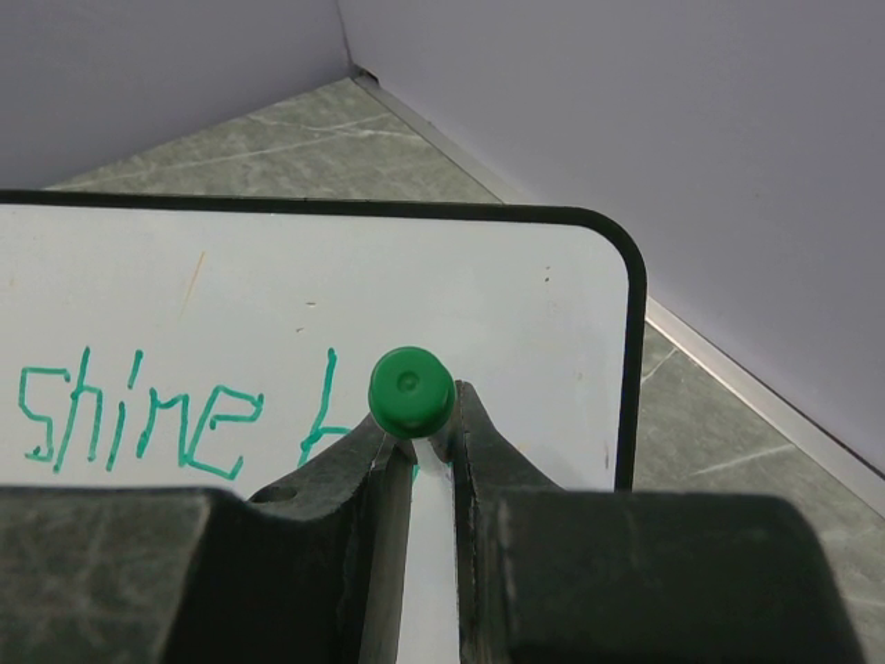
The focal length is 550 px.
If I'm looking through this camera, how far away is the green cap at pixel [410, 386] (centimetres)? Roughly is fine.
about 10 centimetres

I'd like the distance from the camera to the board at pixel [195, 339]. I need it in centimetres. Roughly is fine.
about 20 centimetres

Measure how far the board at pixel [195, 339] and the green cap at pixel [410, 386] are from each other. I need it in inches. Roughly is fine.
about 6 inches

